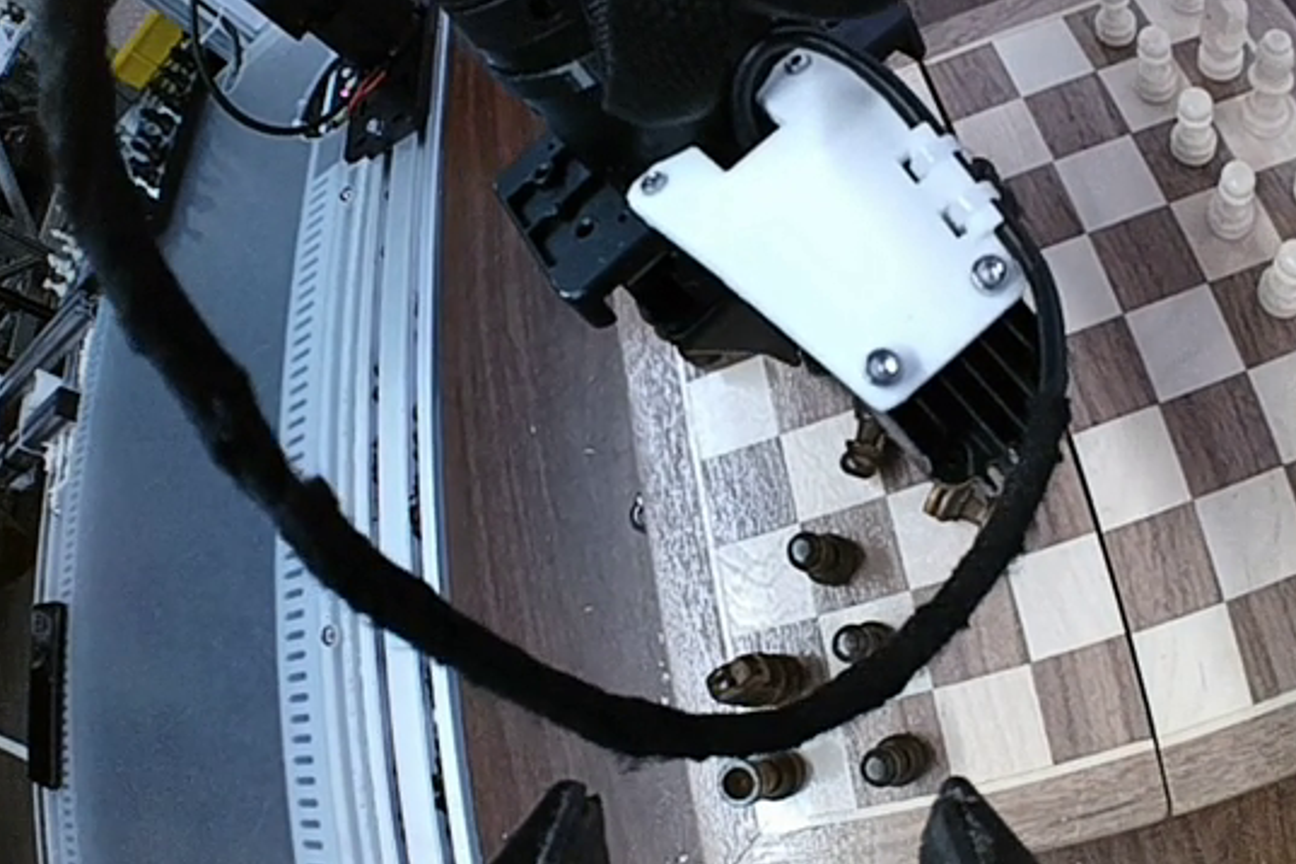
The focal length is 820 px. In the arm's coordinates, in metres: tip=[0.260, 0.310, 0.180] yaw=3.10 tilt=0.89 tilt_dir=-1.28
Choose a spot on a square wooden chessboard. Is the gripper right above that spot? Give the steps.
Square wooden chessboard: at (1181, 650)
Where the gripper would land: (948, 753)
Error right in the image ≈ 0.068 m
Error up in the image ≈ 0.022 m
Image right, in the arm's axes = (cos(yaw), sin(yaw)) = (cos(3.10), sin(3.10)) = (-0.999, 0.042)
Image up, in the arm's axes = (-sin(yaw), cos(yaw)) = (-0.042, -0.999)
Move = error right × image right + error up × image up = 0.068 × (-0.999, 0.042) + 0.022 × (-0.042, -0.999) = (-0.069, -0.019) m
Target = tip + move = (0.260, 0.310) + (-0.069, -0.019) = (0.191, 0.291) m
Length of the move = √((-0.069)² + (-0.019)²) = 0.072 m
Lined up (within 0.02 m)? 0.072 ≥ 0.02, so no
